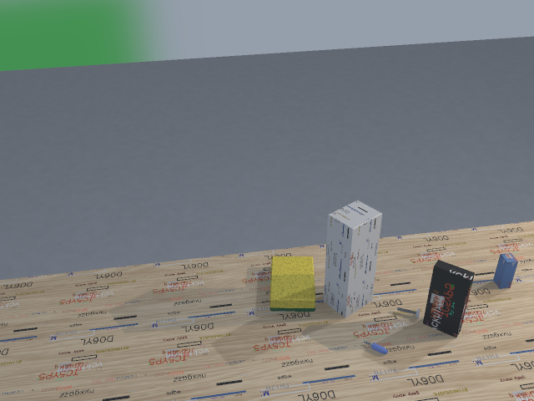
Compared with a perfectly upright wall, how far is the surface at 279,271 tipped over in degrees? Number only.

90

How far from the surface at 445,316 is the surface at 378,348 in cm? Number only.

11.3

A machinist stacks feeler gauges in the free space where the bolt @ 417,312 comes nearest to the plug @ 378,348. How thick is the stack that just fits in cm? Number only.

8.2

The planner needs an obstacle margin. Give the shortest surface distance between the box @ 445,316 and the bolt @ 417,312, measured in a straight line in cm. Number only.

0.9

